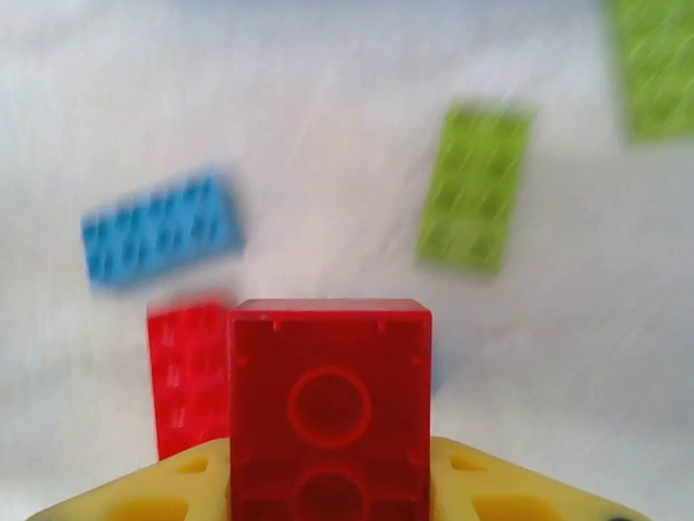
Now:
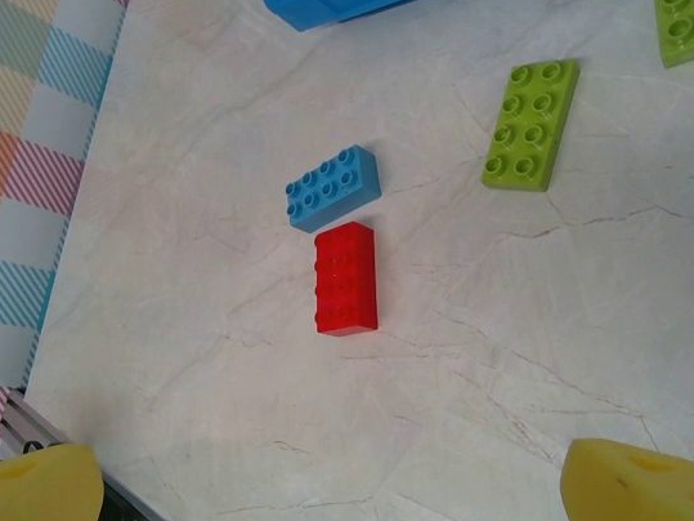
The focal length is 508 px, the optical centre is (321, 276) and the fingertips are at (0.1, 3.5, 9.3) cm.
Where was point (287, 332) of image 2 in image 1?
[87, 455]
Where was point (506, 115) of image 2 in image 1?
[446, 168]
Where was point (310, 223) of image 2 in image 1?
[127, 284]
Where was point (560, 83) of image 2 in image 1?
[516, 139]
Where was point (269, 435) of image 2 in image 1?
out of view
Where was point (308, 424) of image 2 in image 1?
out of view
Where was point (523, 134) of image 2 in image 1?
[478, 201]
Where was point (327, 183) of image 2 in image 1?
[164, 232]
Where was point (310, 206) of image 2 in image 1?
[133, 263]
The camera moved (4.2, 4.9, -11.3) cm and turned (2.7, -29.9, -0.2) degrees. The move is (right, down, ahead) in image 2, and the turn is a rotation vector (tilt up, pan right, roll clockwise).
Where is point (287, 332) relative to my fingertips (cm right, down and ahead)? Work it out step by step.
Match in image 1: (87, 455)
Lens distortion: small
Without the rotation = (87, 455) rotated by (-2.7, 29.9, 0.2) degrees = (365, 465)
Parallax in y = 465 - 332 = 133 px
Pixels from centre = 465 - 276 = 189 px
Depth = (focal length * move down - pixels from centre * move ahead) / parallax = (508 * 4.9 - 189 * (-11.3)) / 133 = (2489.2 - (-2135.7)) / 133 = 4624.9 / 133 = 34.8 cm
Right of the camera = (x - centre x) * depth / focal length = (287 - 321) * 34.8 / 508 = -2.3 cm
Down from the camera = (y - centre y) * depth / focal length = (332 - 276) * 34.8 / 508 = 3.8 cm
Offset = (right, down, depth) - fingertips = (-2.3, 3.8, 34.8) - (0.1, 3.5, 9.3) = (-2.4, 0.3, 25.5) cm
Between the fingers? no
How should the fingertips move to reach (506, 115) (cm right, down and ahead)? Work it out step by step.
Match in image 1: (446, 168)
Lens distortion: small
Without the rotation = (446, 168) rotated by (-2.7, 29.9, 0.2) degrees = (803, 162)
Parallax in x = 803 - 506 = 297 px
Pixels from centre = 803 - 321 = 482 px
Depth = (focal length * move right - pixels from centre * move ahead) / parallax = (508 * 4.2 - 482 * (-11.3)) / 297 = (2133.6 - (-5446.6)) / 297 = 7580.2 / 297 = 25.5 cm
Right of the camera ~ 9.4 cm
Down from the camera ~ -8.2 cm
Offset = (right, down, depth) - fingertips = (9.4, -8.2, 25.5) - (0.1, 3.5, 9.3) = (9.3, -11.7, 16.2) cm
Between the fingers? no
